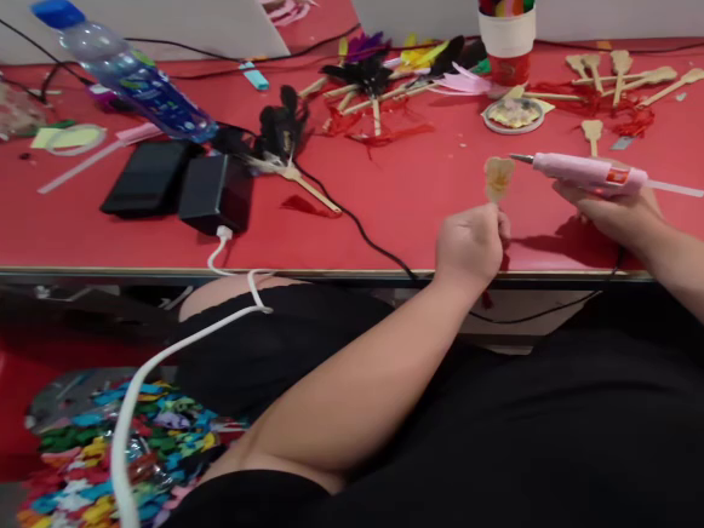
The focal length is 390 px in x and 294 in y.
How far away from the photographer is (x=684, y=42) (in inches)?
20.58

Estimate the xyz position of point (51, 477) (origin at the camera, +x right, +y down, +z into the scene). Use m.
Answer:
(-0.497, 0.506, 0.905)

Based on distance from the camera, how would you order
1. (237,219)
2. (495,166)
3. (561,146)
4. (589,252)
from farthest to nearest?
(237,219)
(561,146)
(589,252)
(495,166)

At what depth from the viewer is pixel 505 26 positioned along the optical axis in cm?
50.1

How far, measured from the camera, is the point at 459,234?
0.364m

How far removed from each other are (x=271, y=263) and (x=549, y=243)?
338 mm

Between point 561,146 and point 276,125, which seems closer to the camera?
point 561,146

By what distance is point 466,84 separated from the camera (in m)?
0.604

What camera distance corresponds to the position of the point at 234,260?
57.1cm

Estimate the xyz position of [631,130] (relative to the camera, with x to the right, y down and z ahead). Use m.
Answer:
(0.370, -0.250, 0.465)

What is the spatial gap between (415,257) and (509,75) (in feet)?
1.316

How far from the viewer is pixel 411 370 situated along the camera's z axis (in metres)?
0.345

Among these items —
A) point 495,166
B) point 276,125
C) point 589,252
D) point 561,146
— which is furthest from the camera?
point 276,125

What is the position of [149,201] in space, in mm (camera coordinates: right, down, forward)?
(-241, -104, 656)

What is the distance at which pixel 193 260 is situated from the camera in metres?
0.598

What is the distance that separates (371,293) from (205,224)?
216mm

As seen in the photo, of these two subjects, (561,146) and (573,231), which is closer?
(573,231)

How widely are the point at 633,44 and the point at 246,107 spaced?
641 mm

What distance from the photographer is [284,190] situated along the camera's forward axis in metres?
0.607

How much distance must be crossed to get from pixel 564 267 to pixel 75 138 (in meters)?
0.803

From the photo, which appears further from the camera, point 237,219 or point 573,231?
point 237,219

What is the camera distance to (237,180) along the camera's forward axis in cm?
62.5

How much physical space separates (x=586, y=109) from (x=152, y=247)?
24.85 inches
